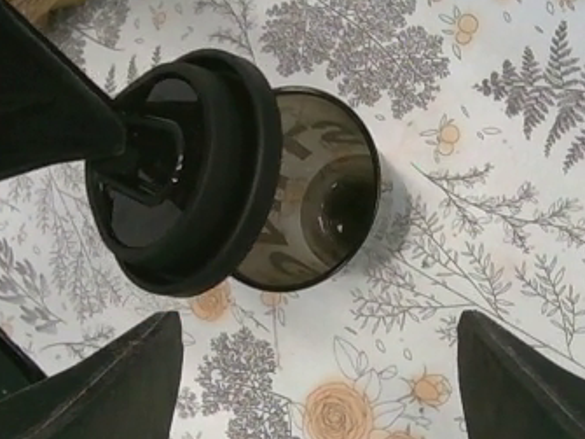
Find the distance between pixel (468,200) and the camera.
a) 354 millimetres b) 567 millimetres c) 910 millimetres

a) 354 millimetres

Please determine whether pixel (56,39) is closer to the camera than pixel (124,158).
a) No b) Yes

a) No

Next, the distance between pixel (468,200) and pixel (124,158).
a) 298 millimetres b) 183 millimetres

b) 183 millimetres

